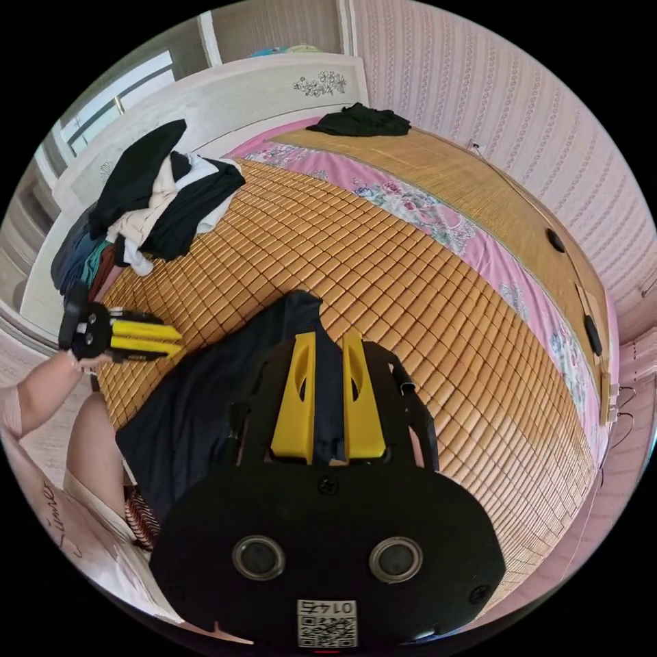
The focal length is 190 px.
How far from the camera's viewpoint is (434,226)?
349mm

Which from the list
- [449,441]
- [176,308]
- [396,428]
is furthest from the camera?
[176,308]

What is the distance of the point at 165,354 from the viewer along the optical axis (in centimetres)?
25.9

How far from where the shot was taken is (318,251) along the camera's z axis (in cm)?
33.0

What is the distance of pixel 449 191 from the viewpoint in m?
0.40

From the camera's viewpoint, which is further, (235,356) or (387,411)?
(235,356)

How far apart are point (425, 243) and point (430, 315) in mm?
163

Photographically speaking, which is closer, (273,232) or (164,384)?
(164,384)

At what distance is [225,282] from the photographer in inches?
12.48

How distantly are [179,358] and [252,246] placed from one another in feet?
0.83

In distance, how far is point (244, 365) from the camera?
0.25 m

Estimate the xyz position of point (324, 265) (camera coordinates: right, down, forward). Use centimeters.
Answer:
(-0.9, -12.2, 32.0)

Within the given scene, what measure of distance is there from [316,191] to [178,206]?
321mm

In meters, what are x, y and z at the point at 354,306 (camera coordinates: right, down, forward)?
(0.039, -0.044, 0.293)

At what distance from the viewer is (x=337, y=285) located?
0.31m

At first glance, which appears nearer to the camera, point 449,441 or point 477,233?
point 449,441

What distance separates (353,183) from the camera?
1.338ft

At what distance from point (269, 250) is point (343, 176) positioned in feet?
1.06

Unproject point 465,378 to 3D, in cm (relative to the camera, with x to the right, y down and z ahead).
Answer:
(20.7, 6.5, 24.7)

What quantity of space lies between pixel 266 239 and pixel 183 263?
0.21m

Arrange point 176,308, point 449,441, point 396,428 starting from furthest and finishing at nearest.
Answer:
point 176,308
point 449,441
point 396,428

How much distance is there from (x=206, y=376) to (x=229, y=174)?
0.43 m

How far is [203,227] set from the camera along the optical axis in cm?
35.3
